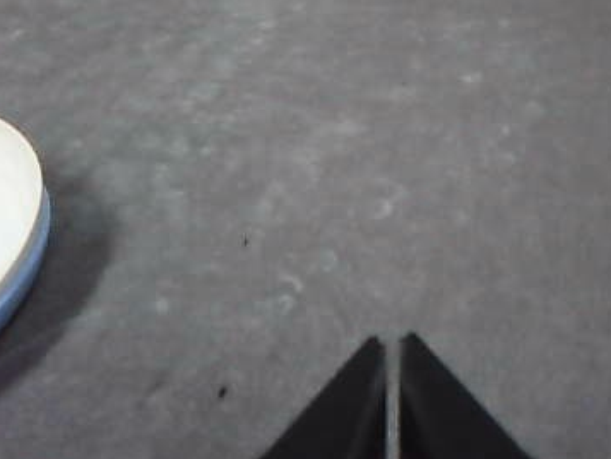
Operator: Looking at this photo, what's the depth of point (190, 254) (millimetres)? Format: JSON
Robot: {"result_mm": 343}
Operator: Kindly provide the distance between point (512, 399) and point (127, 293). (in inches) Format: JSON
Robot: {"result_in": 6.3}
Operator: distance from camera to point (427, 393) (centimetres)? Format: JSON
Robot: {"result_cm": 10.1}
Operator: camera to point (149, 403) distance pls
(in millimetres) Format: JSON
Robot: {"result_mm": 279}
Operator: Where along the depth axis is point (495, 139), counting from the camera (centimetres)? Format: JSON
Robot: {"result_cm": 39.2}
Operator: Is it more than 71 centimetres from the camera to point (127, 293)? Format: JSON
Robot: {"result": false}
